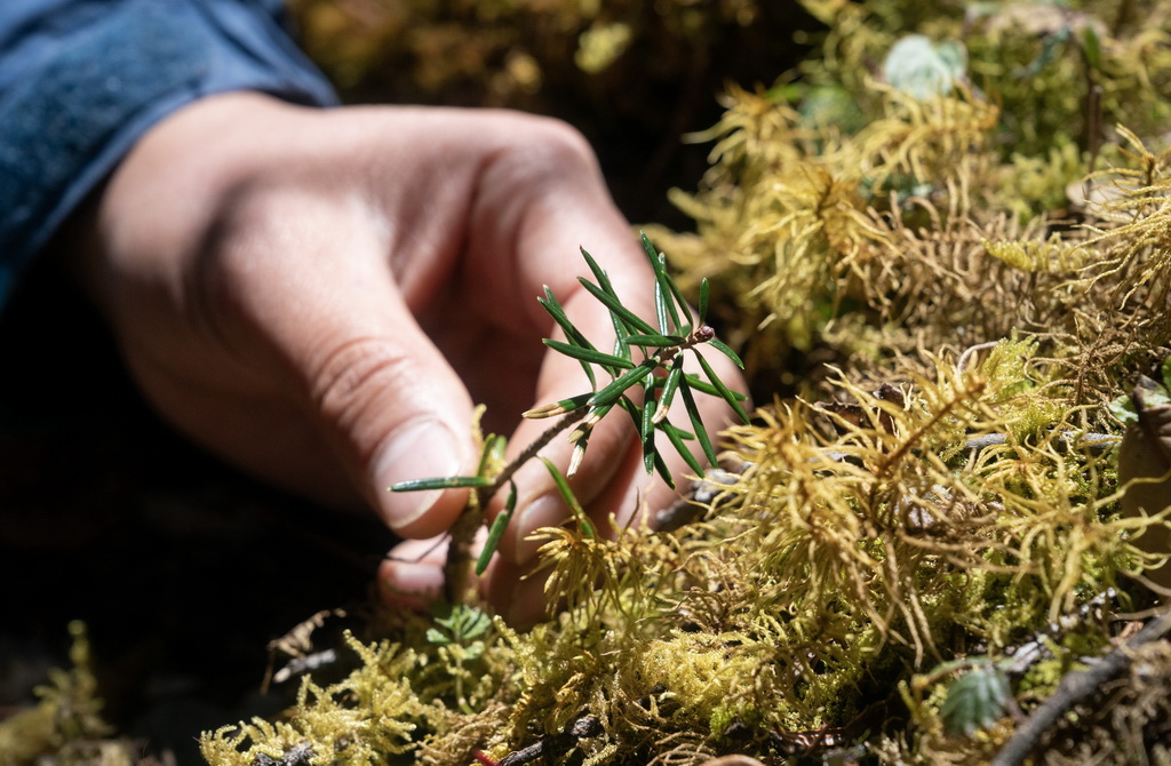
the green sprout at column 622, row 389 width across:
0.044 m
